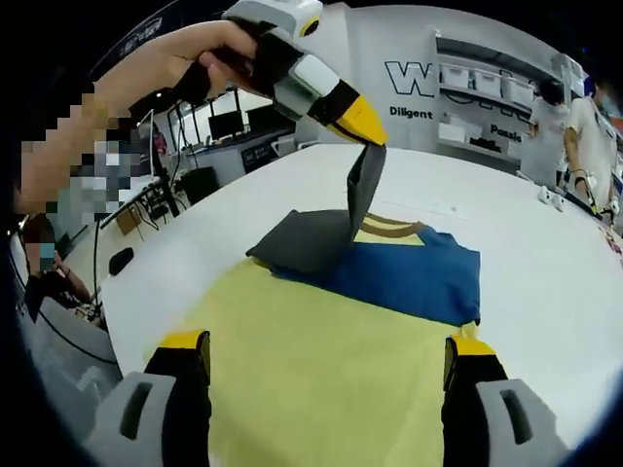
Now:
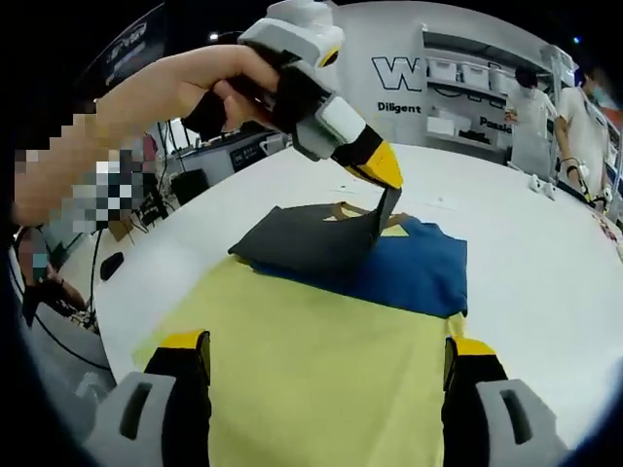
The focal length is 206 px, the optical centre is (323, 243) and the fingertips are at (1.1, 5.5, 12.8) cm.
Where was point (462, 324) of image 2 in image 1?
[475, 332]
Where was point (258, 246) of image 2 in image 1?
[276, 250]
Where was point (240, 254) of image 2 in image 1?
[259, 257]
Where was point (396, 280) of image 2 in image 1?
[411, 288]
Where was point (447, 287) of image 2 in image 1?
[461, 296]
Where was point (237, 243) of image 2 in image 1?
[255, 246]
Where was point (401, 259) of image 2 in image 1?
[417, 267]
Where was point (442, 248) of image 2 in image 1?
[456, 258]
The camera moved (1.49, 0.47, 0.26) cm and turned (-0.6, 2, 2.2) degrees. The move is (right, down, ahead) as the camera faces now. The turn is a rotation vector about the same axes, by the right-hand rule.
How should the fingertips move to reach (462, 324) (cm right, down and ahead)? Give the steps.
In image 1: (475, 332)
Lens distortion: too large to triangulate
Depth by eye ≈ 16.6 cm
Right of the camera ≈ 14.4 cm
Down from the camera ≈ 8.4 cm
From the fingertips = (right, down, depth) − fingertips = (14.4, 8.4, 16.6) − (1.1, 5.5, 12.8) = (13.3, 2.9, 3.8) cm
Between the fingers? no
